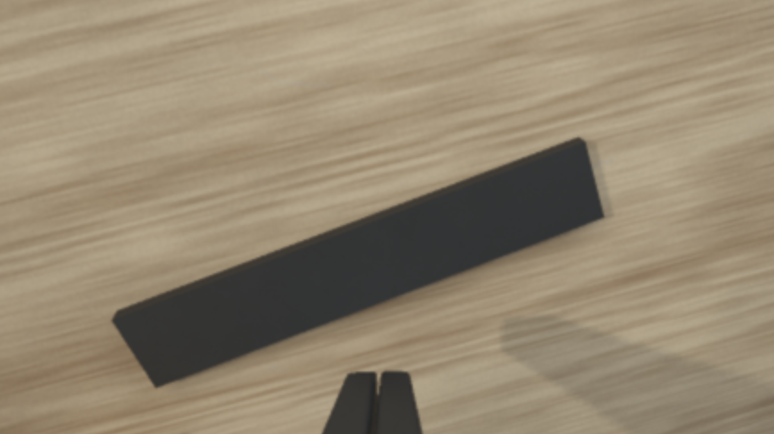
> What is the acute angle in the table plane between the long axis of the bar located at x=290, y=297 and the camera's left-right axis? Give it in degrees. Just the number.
20
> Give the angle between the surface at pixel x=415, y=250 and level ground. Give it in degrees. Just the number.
0
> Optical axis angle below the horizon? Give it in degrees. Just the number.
68
